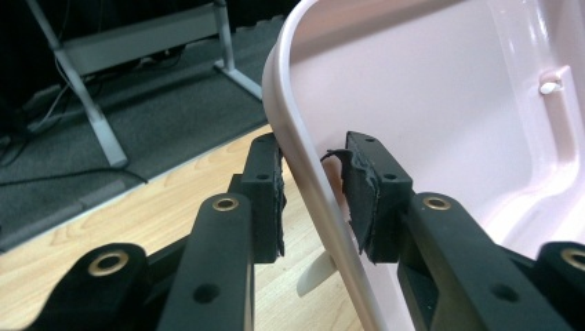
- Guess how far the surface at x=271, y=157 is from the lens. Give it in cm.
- Around 9.7 centimeters.
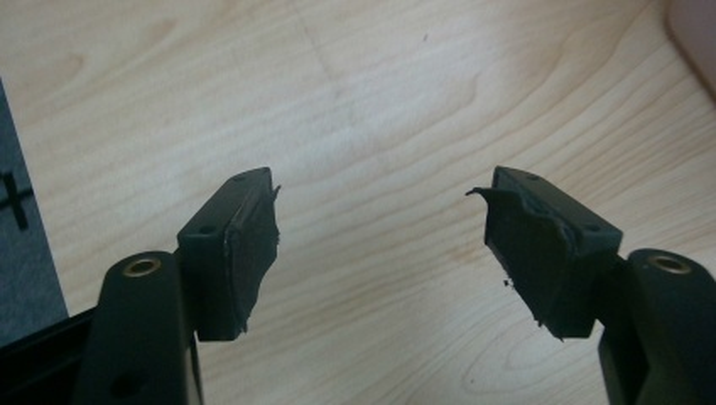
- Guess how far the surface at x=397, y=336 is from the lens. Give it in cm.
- Around 16.4 centimeters.
